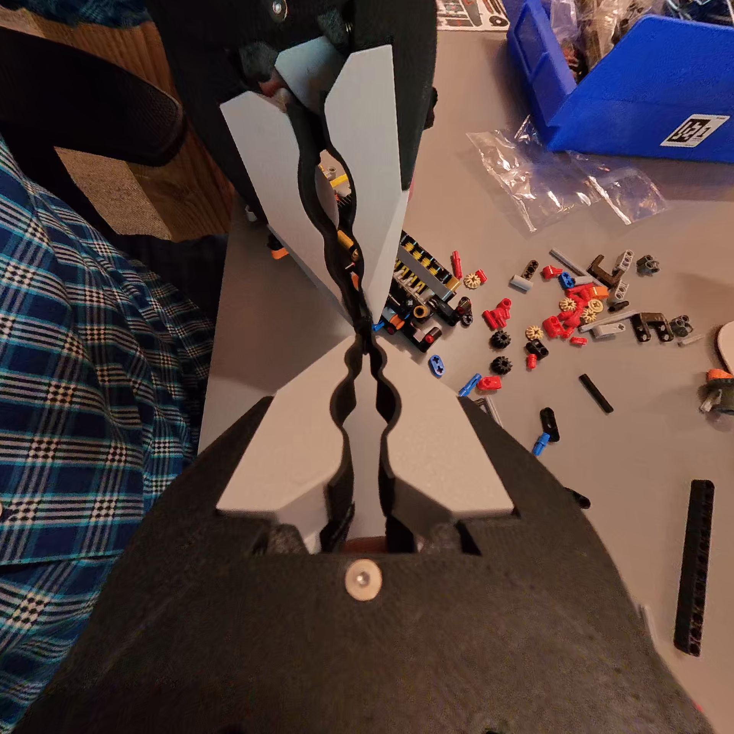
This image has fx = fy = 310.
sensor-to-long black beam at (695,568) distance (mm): 185
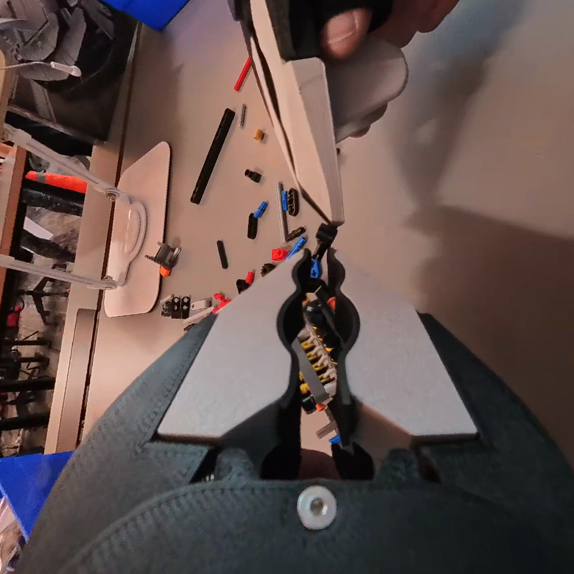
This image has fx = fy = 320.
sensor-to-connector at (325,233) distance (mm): 141
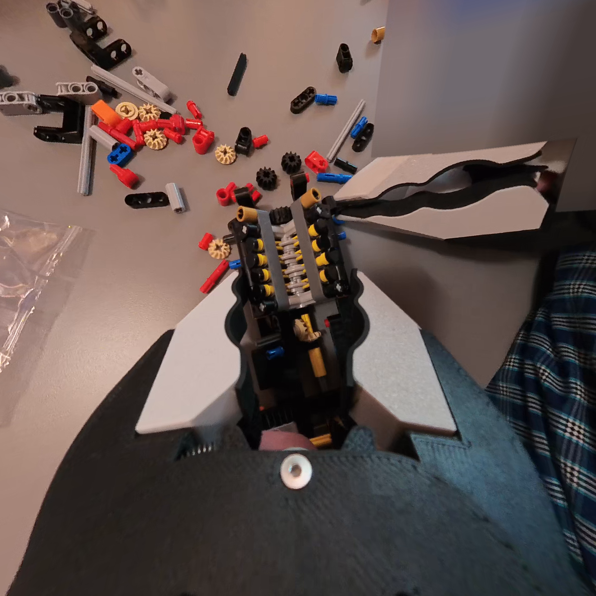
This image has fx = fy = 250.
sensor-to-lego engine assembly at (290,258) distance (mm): 135
